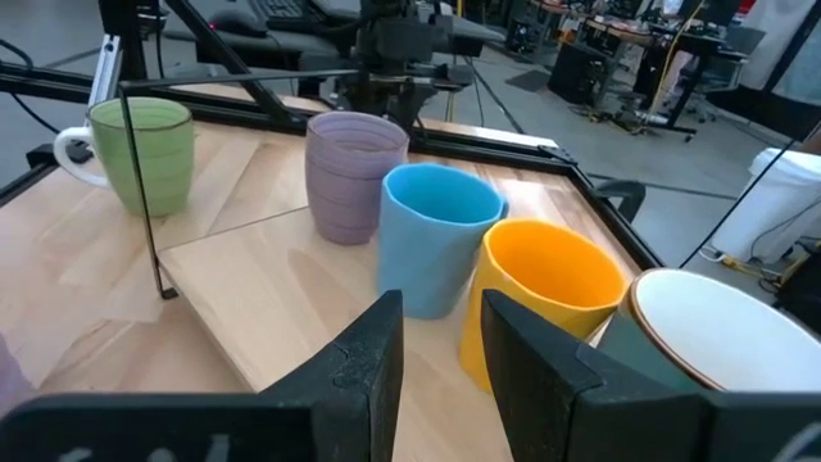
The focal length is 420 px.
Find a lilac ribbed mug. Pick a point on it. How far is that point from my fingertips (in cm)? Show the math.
Where the fingertips would meet: pixel (448, 305), depth ≈ 10.9 cm
Lilac ribbed mug: pixel (354, 168), depth ≈ 32.2 cm
Ahead = object depth - fingertip depth = 32.2 - 10.9 = 21.3 cm
Right of the fingertips ≈ -5.2 cm
Down from the fingertips ≈ -6.9 cm
Total distance = √(ahead² + right² + down²) = √(21.3² + (-5.2)² + (-6.9)²) = 23.0 cm
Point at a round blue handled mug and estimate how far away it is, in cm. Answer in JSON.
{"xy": [423, 194], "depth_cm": 33.5}
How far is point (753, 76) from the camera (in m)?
4.094
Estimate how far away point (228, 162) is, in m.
0.573
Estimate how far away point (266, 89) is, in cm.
66.8
